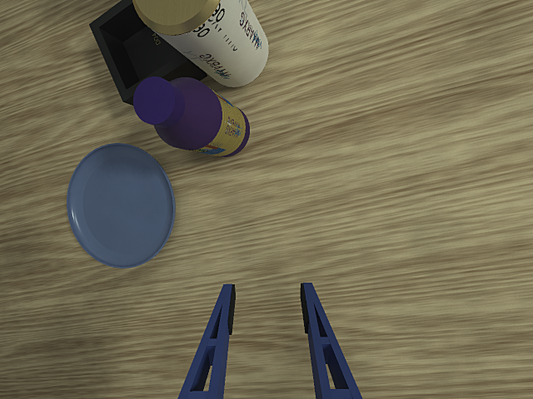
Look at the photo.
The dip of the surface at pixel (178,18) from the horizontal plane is 1 deg.
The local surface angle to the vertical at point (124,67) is 0 deg.
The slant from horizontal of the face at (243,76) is 90 deg.
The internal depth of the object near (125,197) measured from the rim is 9 mm.
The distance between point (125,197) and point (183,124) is 174 mm.
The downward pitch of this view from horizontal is 76 deg.
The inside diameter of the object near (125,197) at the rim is 134 mm.
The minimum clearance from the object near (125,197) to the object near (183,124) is 49 mm.
